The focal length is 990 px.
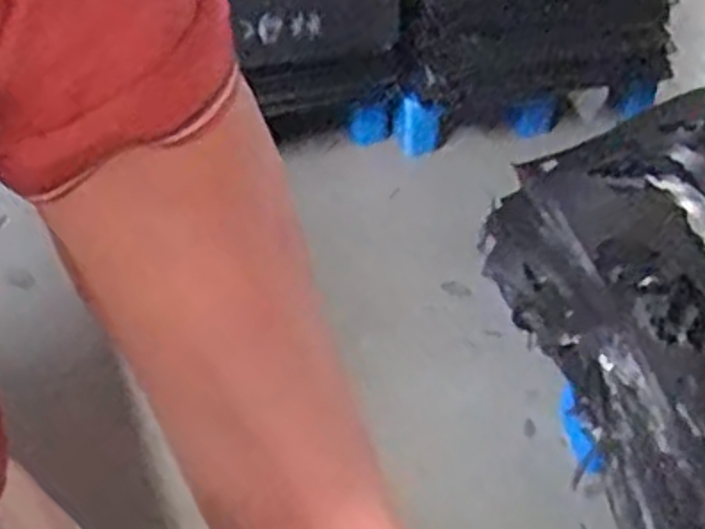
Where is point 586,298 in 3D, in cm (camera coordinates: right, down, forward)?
(33.3, 4.7, 138.9)

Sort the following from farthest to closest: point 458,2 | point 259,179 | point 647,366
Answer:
point 458,2 → point 647,366 → point 259,179

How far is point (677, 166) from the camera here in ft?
4.958

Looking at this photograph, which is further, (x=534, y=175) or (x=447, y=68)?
(x=447, y=68)

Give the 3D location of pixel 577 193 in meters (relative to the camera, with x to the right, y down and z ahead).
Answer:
(0.352, -0.110, 1.544)

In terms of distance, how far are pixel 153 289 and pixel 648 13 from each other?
1948mm

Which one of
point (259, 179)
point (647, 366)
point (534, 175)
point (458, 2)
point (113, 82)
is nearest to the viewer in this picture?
point (113, 82)

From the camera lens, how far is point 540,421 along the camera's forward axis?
5.140 ft

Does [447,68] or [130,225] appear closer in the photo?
[130,225]

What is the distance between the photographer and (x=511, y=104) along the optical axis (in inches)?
84.15

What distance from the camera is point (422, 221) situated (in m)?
1.994

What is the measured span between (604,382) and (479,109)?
0.922 m

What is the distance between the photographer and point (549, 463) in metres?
1.513

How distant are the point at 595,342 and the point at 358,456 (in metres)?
1.081

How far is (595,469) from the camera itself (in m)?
1.389

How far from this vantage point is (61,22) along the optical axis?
30.3cm

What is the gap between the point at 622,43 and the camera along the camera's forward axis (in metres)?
2.137

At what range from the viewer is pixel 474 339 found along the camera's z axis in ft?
5.736

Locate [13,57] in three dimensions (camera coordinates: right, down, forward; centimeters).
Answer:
(-9.4, -5.6, 30.5)

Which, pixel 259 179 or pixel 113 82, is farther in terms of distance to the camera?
pixel 259 179

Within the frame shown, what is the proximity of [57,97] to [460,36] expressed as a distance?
1.770m

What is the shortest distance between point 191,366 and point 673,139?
1374mm
